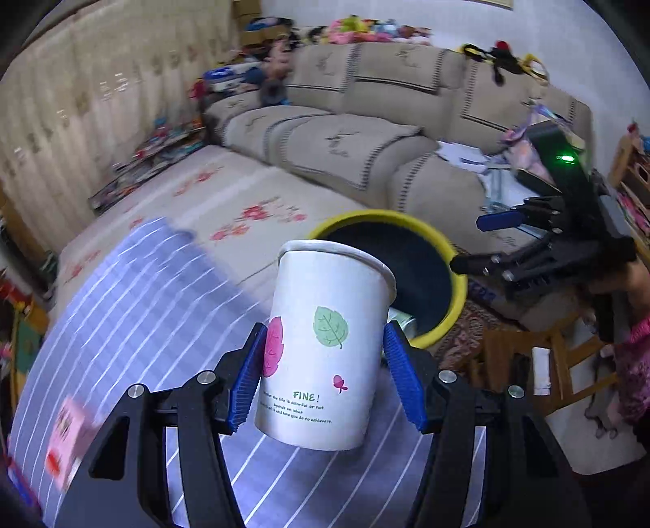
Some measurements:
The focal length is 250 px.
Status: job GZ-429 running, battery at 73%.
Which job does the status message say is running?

The job running is GZ-429.

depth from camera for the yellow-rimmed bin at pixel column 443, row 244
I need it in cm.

34.1 centimetres

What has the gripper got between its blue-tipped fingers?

A paper cup

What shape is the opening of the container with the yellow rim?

Its opening is round.

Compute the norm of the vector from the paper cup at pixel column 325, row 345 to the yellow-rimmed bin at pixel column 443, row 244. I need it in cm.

31.6 centimetres

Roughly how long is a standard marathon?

A standard marathon is about 42.2 kilometres long.

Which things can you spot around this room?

I can see a paper cup, a yellow-rimmed bin, a grey sofa, a row of toys, a patterned curtain, a small wooden chair and a blue checked cloth.

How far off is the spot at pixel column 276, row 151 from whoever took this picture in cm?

133.4 centimetres

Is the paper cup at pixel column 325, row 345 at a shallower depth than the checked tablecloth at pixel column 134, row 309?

yep

